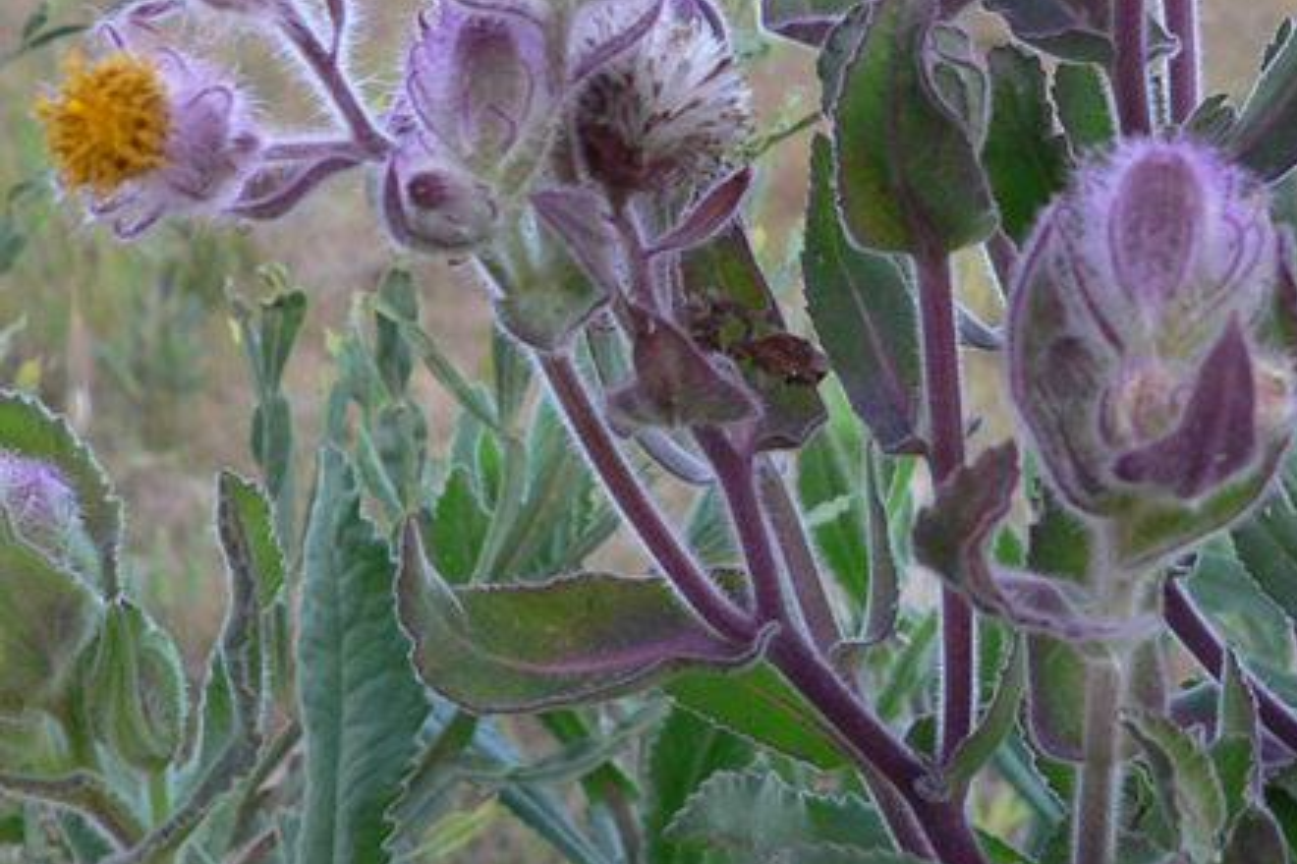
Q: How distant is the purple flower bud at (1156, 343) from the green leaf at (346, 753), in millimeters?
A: Approx. 102 mm.
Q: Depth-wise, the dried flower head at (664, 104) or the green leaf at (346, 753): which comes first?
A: The dried flower head.
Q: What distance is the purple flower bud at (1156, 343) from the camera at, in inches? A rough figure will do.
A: Approx. 8 in.
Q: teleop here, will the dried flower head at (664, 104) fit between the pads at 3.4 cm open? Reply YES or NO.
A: YES.
